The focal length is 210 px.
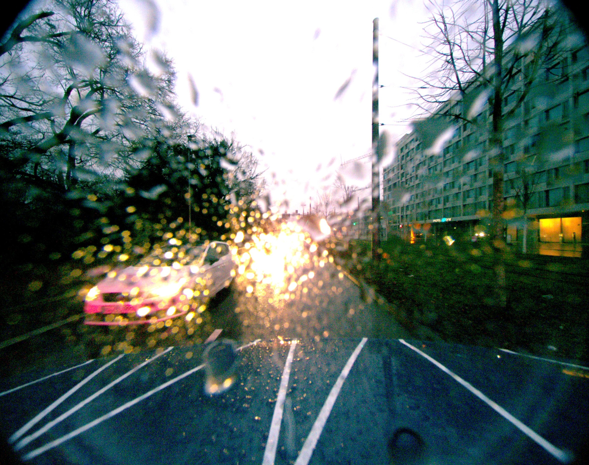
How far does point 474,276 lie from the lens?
710 cm

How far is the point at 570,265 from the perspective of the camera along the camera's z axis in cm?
907

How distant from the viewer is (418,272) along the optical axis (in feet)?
25.9

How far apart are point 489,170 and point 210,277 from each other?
5119 cm

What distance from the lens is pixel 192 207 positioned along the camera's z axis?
1669cm

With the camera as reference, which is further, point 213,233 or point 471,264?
point 213,233

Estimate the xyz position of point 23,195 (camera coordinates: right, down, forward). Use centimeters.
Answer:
(-1972, -286, 1500)

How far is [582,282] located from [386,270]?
5321mm

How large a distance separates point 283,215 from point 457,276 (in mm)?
52627

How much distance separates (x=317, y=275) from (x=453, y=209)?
5225 centimetres

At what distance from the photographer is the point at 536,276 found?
23.0 feet

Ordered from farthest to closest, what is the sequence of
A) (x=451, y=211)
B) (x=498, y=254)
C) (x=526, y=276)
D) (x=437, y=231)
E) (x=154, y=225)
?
(x=437, y=231) → (x=451, y=211) → (x=498, y=254) → (x=154, y=225) → (x=526, y=276)

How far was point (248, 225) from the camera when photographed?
120ft

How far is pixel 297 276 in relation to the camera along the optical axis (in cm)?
801

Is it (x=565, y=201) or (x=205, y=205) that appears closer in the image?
(x=205, y=205)

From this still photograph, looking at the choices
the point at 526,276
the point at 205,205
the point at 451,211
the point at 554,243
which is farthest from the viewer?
the point at 451,211

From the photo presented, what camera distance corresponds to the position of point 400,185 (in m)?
74.9

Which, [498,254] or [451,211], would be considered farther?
[451,211]

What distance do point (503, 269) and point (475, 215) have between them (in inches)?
1677

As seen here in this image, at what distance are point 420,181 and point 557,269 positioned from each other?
59.0 m

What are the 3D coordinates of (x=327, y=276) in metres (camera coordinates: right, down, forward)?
(1.22, 1.61, 7.89)

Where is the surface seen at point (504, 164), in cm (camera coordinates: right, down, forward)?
(3531, -1181, 3502)

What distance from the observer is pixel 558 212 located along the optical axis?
27.8m
